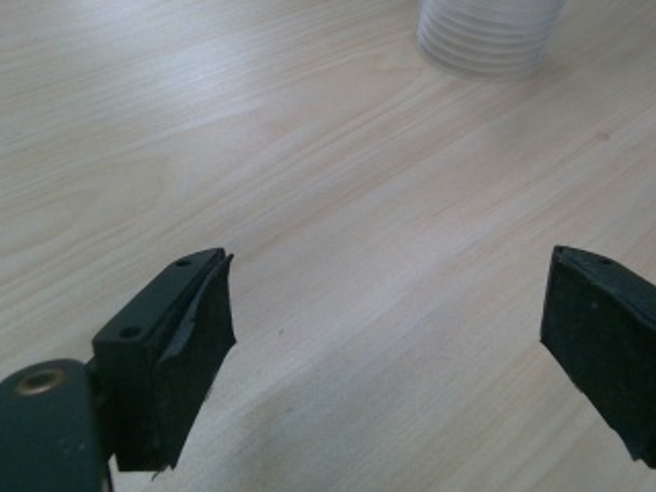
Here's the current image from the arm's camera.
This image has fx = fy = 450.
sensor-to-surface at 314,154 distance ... 19 centimetres.
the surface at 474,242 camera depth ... 17 centimetres.
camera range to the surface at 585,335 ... 8 centimetres.
